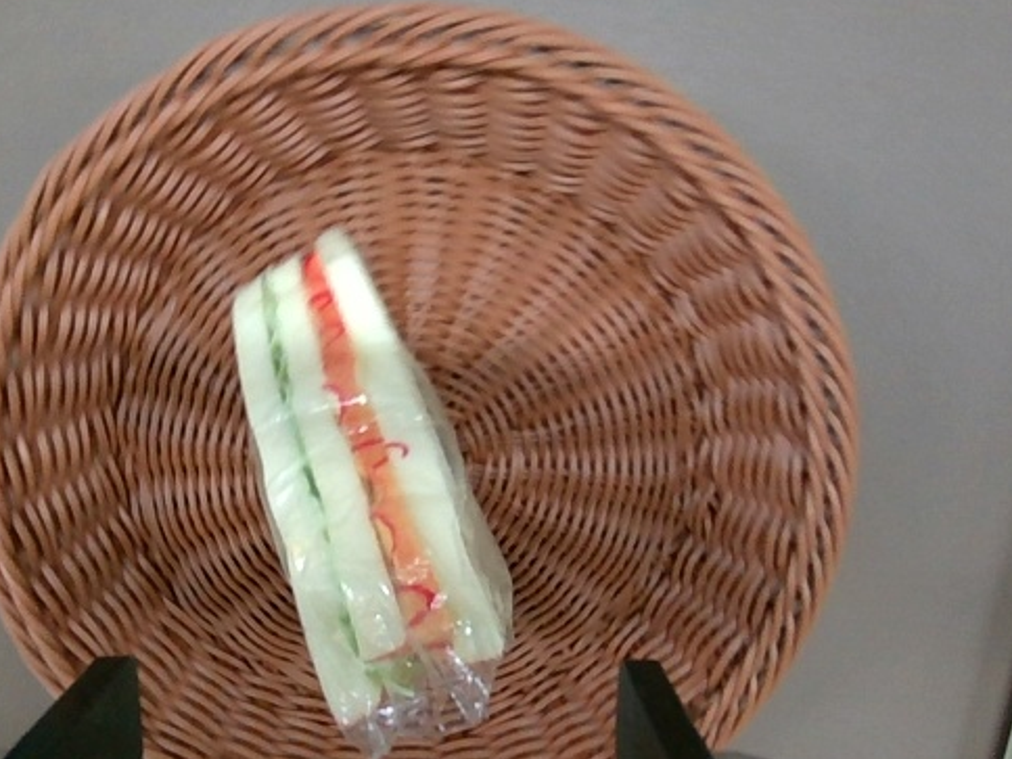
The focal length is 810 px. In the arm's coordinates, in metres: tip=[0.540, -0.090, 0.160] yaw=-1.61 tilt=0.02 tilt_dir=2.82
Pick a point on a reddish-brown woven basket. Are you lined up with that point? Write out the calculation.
Reddish-brown woven basket: at (603, 287)
Spot straight below the gripper: (395, 594)
Error right in the picture ≈ 0.069 m
Error up in the picture ≈ 0.071 m
Picture right, in the arm's axes = (cos(yaw), sin(yaw)) = (cos(-1.61), sin(-1.61)) = (-0.039, -0.999)
Picture up, in the arm's axes = (-sin(yaw), cos(yaw)) = (0.999, -0.039)
Move = error right × picture right + error up × picture up = 0.069 × (-0.039, -0.999) + 0.071 × (0.999, -0.039) = (0.068, -0.072) m
Goal = tip + move = (0.540, -0.090) + (0.068, -0.072) = (0.608, -0.162) m
Length of the move = √(0.068² + (-0.072)²) = 0.099 m
Lined up (within 0.02 m)? 0.099 ≥ 0.02, so no
